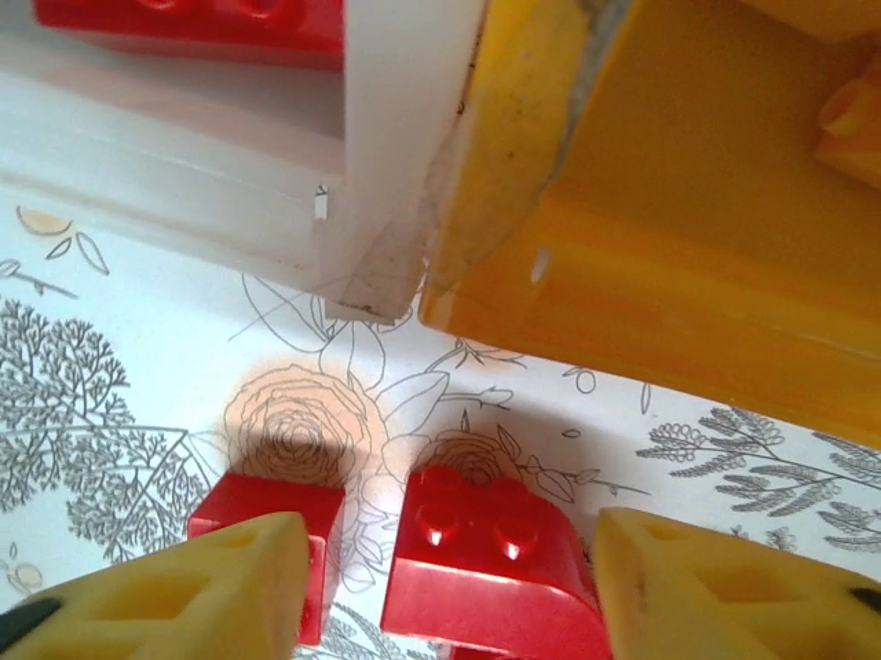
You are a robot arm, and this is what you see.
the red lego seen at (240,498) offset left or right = 5.0 centimeters to the left
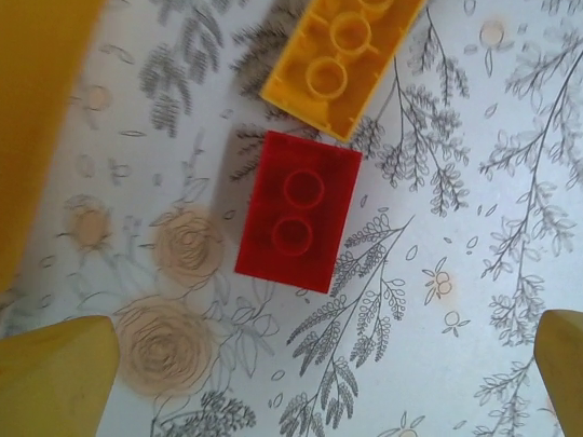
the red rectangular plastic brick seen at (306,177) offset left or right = 0.6 centimeters to the left
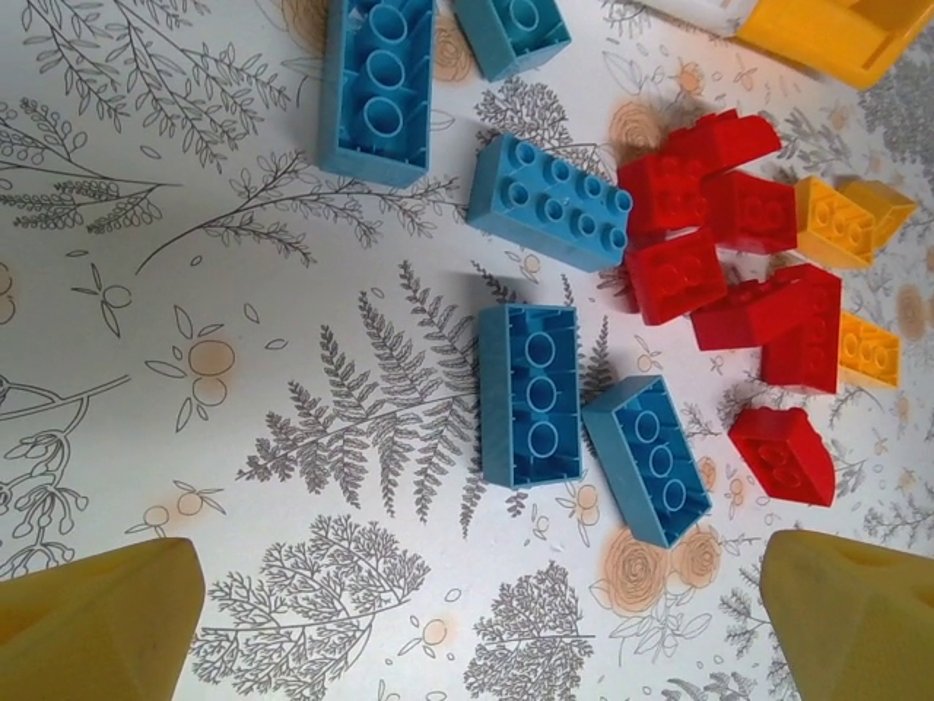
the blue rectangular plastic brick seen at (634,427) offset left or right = 6.2 centimeters to the right
